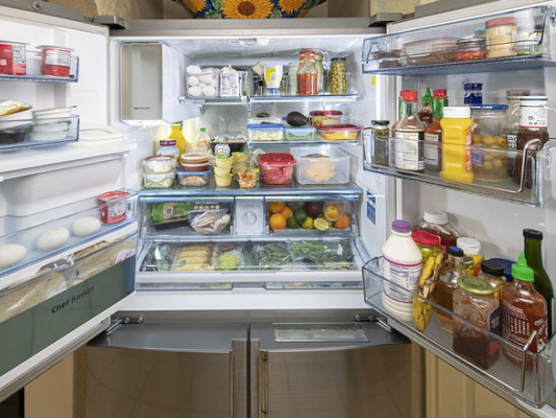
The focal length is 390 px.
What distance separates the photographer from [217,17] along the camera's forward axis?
6.21 ft

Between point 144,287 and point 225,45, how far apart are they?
1045 mm

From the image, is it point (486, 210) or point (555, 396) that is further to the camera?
point (486, 210)

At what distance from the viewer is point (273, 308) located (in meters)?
1.48

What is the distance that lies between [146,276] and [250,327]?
1.49ft

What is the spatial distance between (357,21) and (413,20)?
203 mm

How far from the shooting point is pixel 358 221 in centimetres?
185

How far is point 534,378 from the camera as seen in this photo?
2.83 ft

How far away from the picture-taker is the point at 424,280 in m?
1.10

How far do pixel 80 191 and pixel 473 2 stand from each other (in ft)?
4.15

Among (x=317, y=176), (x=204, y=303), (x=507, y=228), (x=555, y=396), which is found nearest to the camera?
(x=555, y=396)

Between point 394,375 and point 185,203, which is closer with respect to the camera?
point 394,375

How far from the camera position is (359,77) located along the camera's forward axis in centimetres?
174

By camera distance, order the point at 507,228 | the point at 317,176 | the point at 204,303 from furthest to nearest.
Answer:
1. the point at 317,176
2. the point at 204,303
3. the point at 507,228

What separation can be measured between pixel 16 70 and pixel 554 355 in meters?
1.45

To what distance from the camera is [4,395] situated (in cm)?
104

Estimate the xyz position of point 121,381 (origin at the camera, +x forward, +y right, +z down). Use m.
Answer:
(1.31, -0.54, 0.59)

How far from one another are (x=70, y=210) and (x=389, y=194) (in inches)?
42.4

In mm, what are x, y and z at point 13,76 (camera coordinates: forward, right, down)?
(944, -668, -333)

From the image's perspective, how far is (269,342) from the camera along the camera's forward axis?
4.45 ft

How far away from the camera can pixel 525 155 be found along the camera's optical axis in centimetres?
90

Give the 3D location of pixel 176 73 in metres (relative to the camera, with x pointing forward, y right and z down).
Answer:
(1.68, -0.44, -0.59)

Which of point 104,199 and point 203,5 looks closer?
point 104,199
